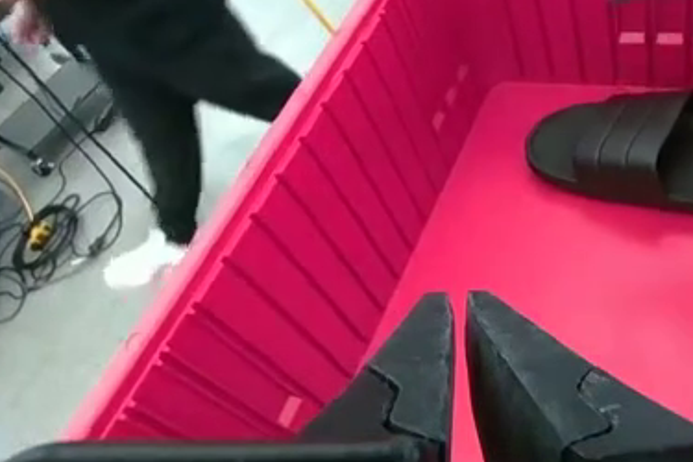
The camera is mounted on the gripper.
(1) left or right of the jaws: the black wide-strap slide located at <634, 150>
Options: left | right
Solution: right
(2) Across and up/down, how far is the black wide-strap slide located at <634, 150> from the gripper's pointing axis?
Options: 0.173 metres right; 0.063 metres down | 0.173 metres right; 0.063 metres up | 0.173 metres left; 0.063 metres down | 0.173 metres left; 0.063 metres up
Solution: 0.173 metres right; 0.063 metres down
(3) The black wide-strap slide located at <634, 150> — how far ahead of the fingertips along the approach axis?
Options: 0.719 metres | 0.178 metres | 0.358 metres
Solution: 0.358 metres
